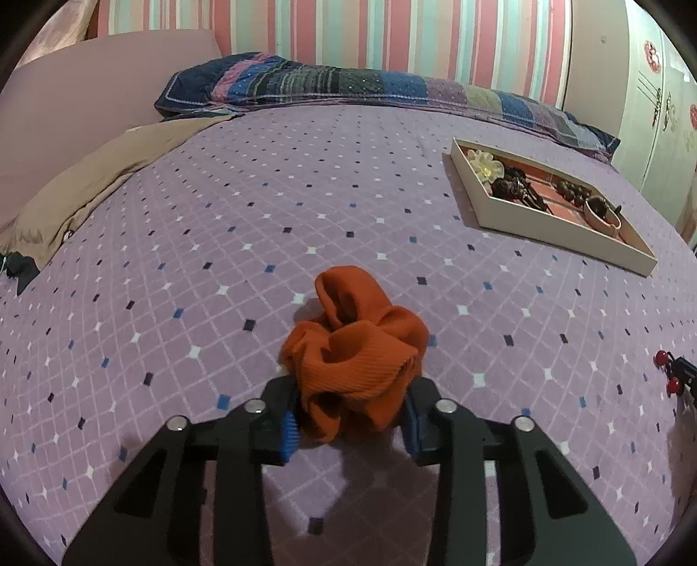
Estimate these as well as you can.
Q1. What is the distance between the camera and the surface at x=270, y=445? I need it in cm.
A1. The depth is 6.3 cm.

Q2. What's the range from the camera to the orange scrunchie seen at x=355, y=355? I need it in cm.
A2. Its depth is about 9.1 cm.

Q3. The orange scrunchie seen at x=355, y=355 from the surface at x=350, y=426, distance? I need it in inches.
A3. The distance is about 1.8 in.

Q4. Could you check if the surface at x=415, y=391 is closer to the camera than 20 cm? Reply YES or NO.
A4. YES

